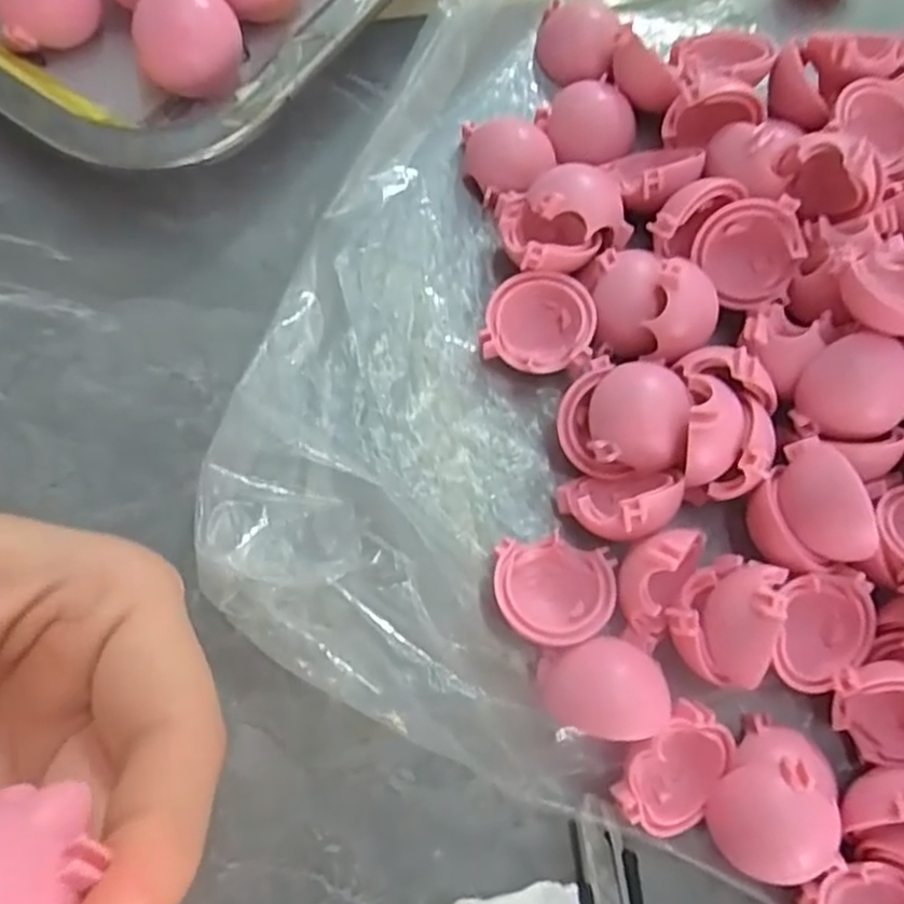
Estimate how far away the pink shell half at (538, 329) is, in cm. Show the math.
Edges: (481, 330), (595, 330)
Actual span ≈ 3.2 cm
Span in the image = 595 - 481 = 114 px
Focal length ≈ 750 px
Depth = focal length * actual span / span in the image = 750 * 3.2 / 114 = 21.1 cm
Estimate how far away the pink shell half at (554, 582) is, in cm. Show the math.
Edges: (493, 588), (616, 588)
Actual span ≈ 3.1 cm
Span in the image = 616 - 493 = 123 px
Depth = focal length * actual span / span in the image = 750 * 3.1 / 123 = 18.9 cm
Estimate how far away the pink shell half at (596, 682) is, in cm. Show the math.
Edges: (540, 688), (669, 688)
Actual span ≈ 3.1 cm
Span in the image = 669 - 540 = 129 px
Depth = focal length * actual span / span in the image = 750 * 3.1 / 129 = 18.0 cm
